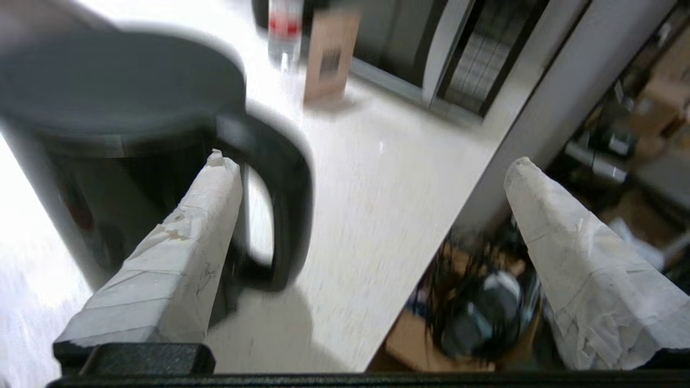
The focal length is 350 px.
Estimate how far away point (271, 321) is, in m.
0.328
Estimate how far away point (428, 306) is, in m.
1.026
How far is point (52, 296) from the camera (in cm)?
29.4
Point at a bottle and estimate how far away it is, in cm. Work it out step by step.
Pixel: (291, 26)
Endpoints: (268, 34), (301, 36)
Apparent size = √((301 − 268)² + (36 − 34)²) = 33 px
Physical size ≈ 5.6 cm
Depth = focal length × physical size ÷ apparent size = 350 × 5.6 ÷ 33 = 59.4 cm
